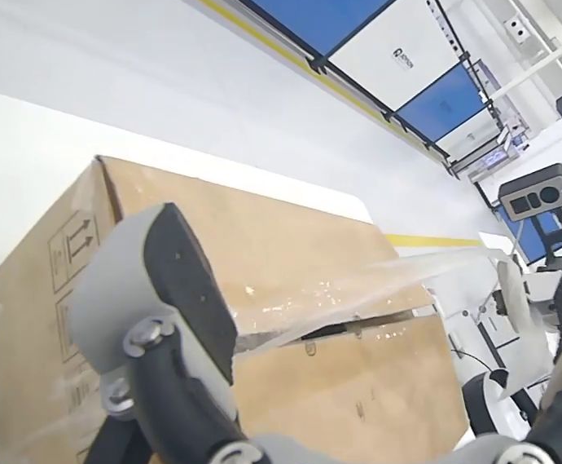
The spot at pixel (123, 213) and the spot at pixel (261, 24): which of them is farther from the lens?
the spot at pixel (261, 24)
camera to the spot at pixel (247, 80) distance pls
224.2 centimetres
In the actual world, the spot at pixel (123, 213) is how far from the spot at pixel (261, 24)?
293.9 centimetres
Estimate the depth separation of the spot at pixel (54, 134) relative to the spot at pixel (93, 346).
34.0 centimetres
Which has the lower depth value, the spot at pixel (417, 235) or the spot at pixel (331, 378)?
the spot at pixel (331, 378)
